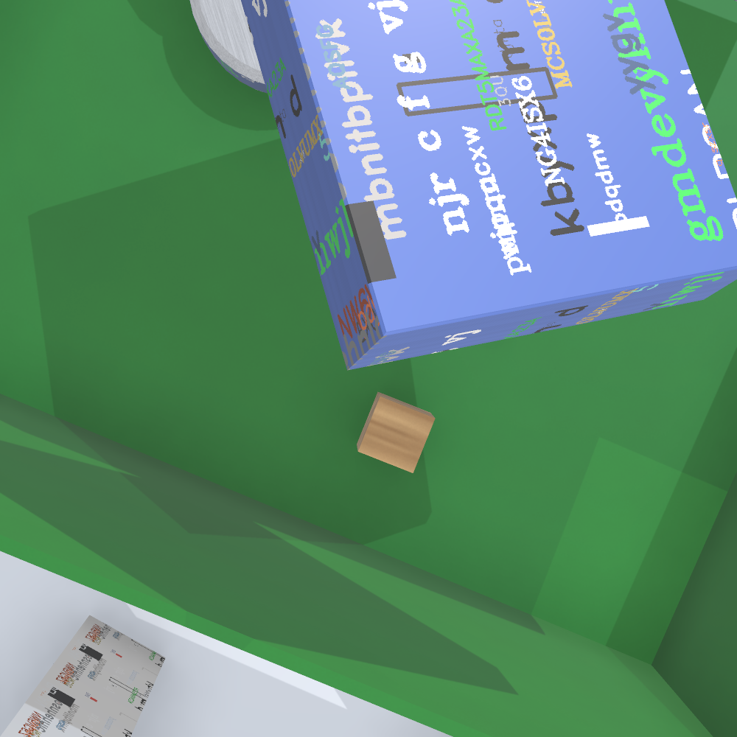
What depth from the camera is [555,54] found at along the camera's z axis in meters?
0.39

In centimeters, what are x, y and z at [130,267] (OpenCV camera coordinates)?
(-10.6, -4.5, 58.2)

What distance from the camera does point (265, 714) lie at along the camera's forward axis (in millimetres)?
599

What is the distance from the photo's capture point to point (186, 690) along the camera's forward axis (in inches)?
23.51

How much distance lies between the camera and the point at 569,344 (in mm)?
590

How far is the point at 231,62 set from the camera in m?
0.55

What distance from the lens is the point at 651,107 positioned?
1.282ft

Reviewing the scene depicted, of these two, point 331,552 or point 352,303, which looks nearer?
point 352,303

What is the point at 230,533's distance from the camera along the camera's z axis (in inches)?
19.64

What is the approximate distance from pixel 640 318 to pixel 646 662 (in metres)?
0.16

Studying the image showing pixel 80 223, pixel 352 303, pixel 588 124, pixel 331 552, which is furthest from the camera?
pixel 80 223

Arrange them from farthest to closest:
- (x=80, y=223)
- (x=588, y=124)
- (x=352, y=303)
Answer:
(x=80, y=223) → (x=588, y=124) → (x=352, y=303)

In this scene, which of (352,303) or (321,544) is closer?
(352,303)

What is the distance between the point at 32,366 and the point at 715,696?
0.32m

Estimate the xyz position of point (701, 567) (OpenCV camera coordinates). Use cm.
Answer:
(15.0, 8.9, 58.9)

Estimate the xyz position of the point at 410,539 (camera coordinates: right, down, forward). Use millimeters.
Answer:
(19, 77, 593)

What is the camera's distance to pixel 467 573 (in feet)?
1.95

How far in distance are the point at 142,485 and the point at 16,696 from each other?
147mm

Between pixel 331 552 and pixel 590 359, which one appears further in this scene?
pixel 590 359

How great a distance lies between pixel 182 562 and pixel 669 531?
26.2 centimetres

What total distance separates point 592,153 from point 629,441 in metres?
0.24

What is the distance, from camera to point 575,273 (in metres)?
0.36

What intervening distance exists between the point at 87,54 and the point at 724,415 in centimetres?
32.8
